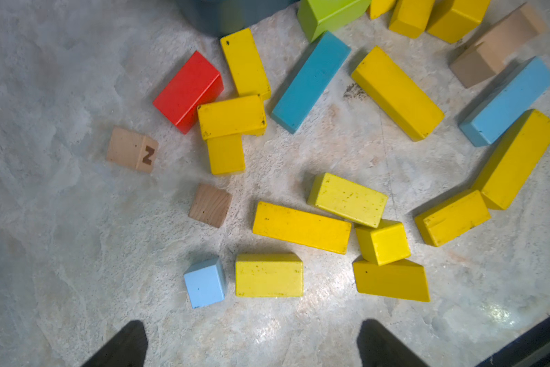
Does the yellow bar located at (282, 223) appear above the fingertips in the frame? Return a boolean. true
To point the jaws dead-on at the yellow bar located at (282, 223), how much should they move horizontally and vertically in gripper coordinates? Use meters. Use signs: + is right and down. (+0.027, +0.030)
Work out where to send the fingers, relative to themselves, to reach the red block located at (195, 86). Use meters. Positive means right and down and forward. (-0.049, -0.076, +0.153)
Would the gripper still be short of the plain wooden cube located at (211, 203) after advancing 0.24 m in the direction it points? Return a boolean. false
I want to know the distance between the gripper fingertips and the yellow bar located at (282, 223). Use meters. 0.124
